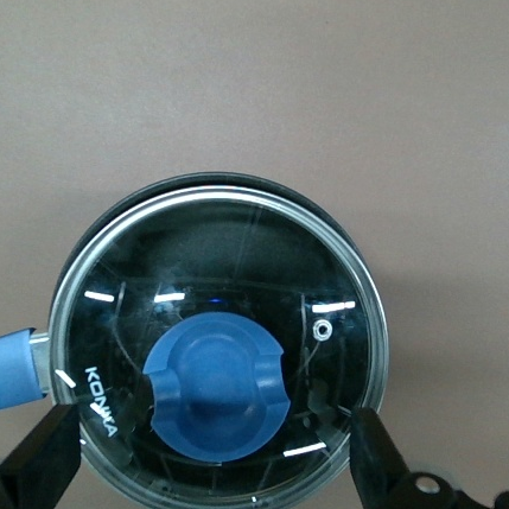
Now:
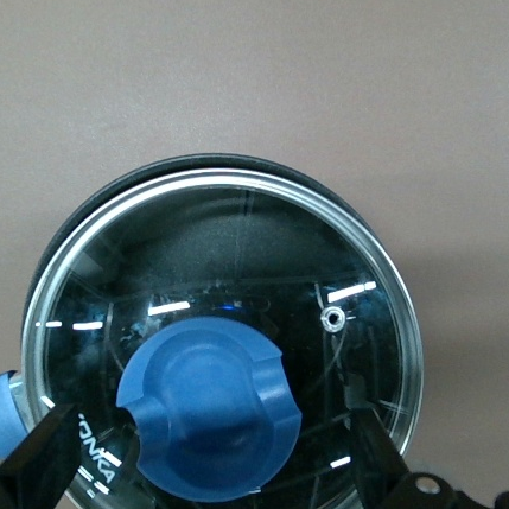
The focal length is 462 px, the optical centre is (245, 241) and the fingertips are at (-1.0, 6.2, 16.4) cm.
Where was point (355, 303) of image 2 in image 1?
[340, 319]
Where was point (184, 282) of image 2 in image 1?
[188, 275]
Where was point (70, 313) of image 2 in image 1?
[94, 289]
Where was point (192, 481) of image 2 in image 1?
[193, 442]
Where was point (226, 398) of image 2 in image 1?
[229, 380]
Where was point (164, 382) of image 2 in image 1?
[182, 360]
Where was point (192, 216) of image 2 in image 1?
[205, 219]
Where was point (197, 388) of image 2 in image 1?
[207, 369]
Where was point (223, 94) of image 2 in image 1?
[253, 115]
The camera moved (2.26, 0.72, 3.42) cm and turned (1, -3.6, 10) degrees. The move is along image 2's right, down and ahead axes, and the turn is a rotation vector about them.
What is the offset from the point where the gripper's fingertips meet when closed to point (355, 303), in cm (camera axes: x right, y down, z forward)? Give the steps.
Same point in image 1: (340, 319)
Lens distortion: small
Without the rotation = (340, 319) rotated by (-1, 3.6, -10) degrees = (384, 308)
Parallax in x = 384 - 355 = 29 px
Pixels from centre = 384 - 245 = 139 px
Depth = (focal length · move right - pixels from centre · move ahead) / parallax = (462 · 2.26 - 139 · 3.42) / 29 = (1044.12 - 475.38) / 29 = 568.74 / 29 = 19.6 cm
Right of the camera = (x - centre x) · depth / focal length = (355 - 245) · 19.6 / 462 = 4.7 cm
Down from the camera = (y - centre y) · depth / focal length = (303 - 241) · 19.6 / 462 = 2.6 cm
From the fingertips = (right, down, depth) - fingertips = (4.7, 2.6, 19.6) - (-1.0, 6.2, 16.4) = (5.7, -3.6, 3.2) cm
Between the fingers? no
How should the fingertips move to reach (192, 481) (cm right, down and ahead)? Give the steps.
Same point in image 1: (193, 442)
Lens distortion: small
Without the rotation = (193, 442) rotated by (-1, 3.6, -10) degrees = (258, 455)
Parallax in x = 258 - 192 = 66 px
Pixels from centre = 258 - 245 = 13 px
Depth = (focal length · move right - pixels from centre · move ahead) / parallax = (462 · 2.26 - 13 · 3.42) / 66 = (1044.12 - 44.46) / 66 = 999.66 / 66 = 15.1 cm
Right of the camera = (x - centre x) · depth / focal length = (192 - 245) · 15.1 / 462 = -1.7 cm
Down from the camera = (y - centre y) · depth / focal length = (481 - 241) · 15.1 / 462 = 7.8 cm
From the fingertips = (right, down, depth) - fingertips = (-1.7, 7.8, 15.1) - (-1.0, 6.2, 16.4) = (-0.7, 1.6, -1.3) cm
Between the fingers? maybe
